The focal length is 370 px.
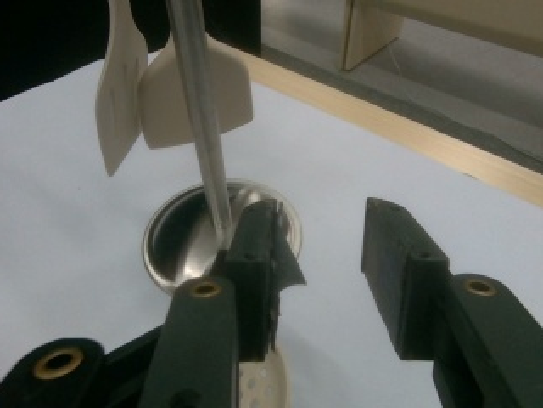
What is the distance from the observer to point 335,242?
352 millimetres

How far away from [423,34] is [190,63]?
2.35m

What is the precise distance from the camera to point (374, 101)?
5.578 feet

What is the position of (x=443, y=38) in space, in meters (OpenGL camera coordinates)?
(1.025, 0.984, -2.136)

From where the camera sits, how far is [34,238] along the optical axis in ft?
1.17

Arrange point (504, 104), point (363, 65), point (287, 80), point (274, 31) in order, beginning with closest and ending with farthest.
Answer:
point (287, 80)
point (504, 104)
point (363, 65)
point (274, 31)

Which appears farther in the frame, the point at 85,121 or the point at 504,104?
the point at 504,104

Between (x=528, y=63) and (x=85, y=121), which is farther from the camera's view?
(x=528, y=63)

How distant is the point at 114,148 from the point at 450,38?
2.40 meters

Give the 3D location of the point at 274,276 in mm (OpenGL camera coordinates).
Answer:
(1, -16, -83)

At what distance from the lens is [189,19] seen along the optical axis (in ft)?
0.67

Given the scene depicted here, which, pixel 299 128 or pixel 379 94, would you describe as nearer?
pixel 299 128

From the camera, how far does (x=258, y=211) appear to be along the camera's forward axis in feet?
0.34

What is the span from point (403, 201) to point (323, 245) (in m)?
0.11

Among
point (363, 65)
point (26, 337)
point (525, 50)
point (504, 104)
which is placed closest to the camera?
point (26, 337)

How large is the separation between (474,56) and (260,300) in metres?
2.37

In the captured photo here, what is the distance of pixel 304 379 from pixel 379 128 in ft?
1.14

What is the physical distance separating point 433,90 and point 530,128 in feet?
1.49

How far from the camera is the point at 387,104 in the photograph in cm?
168.5

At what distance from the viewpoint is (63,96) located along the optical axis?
1.681 ft

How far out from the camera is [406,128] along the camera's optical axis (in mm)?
498

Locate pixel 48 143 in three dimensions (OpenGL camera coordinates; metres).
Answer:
(-0.264, 0.072, -0.448)

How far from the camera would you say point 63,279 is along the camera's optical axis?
1.078 ft
